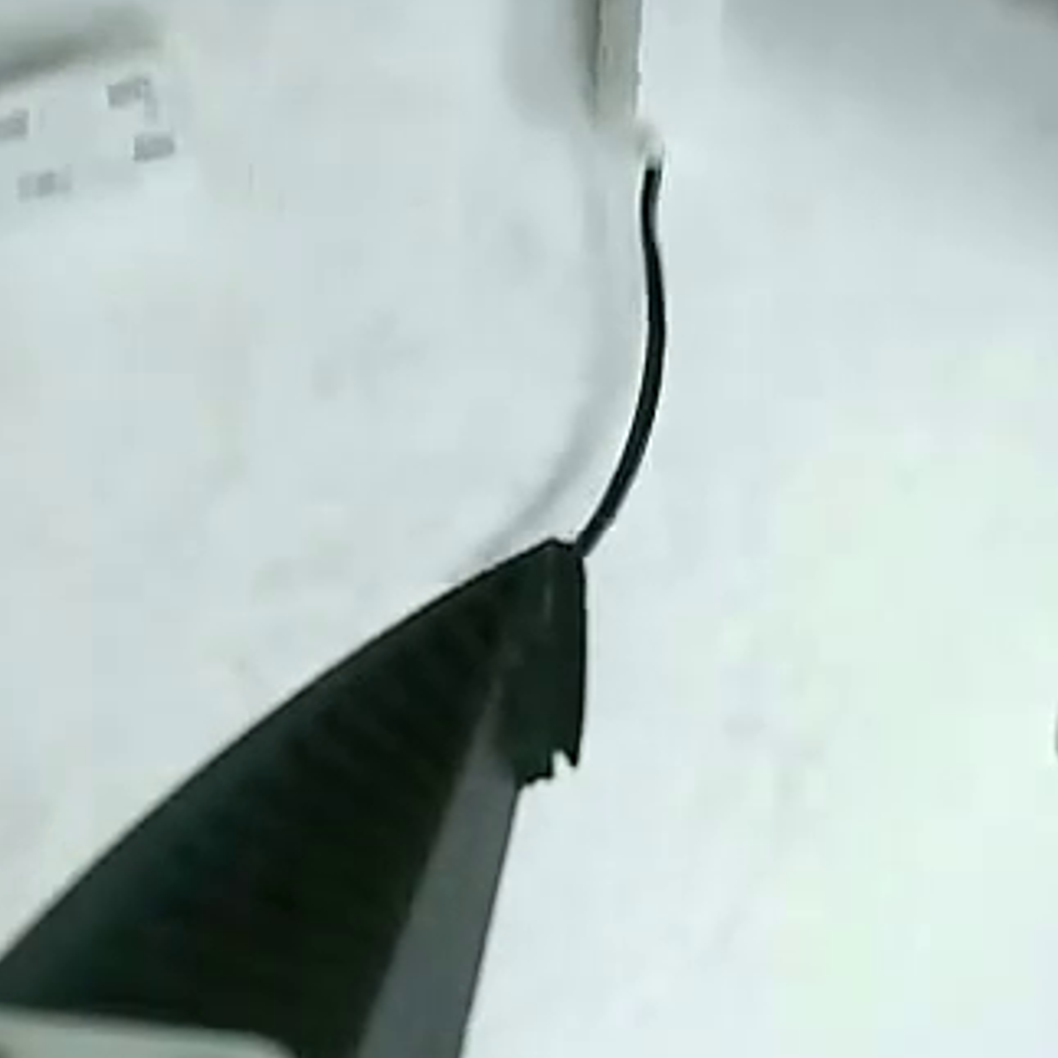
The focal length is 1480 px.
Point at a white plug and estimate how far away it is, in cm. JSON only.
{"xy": [90, 129], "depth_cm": 30.2}
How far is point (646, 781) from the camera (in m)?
0.349
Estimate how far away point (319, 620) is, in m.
0.319
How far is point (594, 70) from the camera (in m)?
0.345
